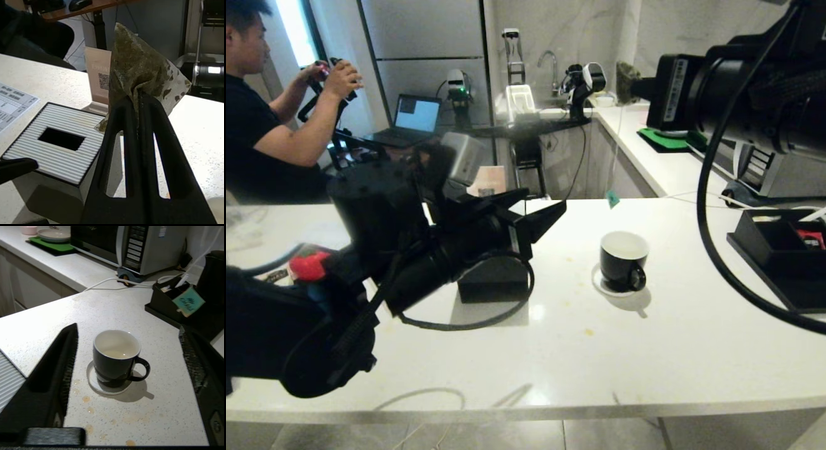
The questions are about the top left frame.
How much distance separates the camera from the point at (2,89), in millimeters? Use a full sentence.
The camera sees the point at (2,89) at a depth of 810 millimeters.
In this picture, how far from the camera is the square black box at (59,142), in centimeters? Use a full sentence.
From where the picture was taken, the square black box at (59,142) is about 47.2 centimeters away.
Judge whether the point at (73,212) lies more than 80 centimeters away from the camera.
no
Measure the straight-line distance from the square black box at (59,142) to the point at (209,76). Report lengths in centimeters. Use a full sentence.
The direct distance between the square black box at (59,142) and the point at (209,76) works out to 99.3 centimeters.
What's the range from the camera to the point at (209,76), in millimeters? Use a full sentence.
The point at (209,76) sits 1298 millimeters from the camera.
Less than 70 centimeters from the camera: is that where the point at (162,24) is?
no
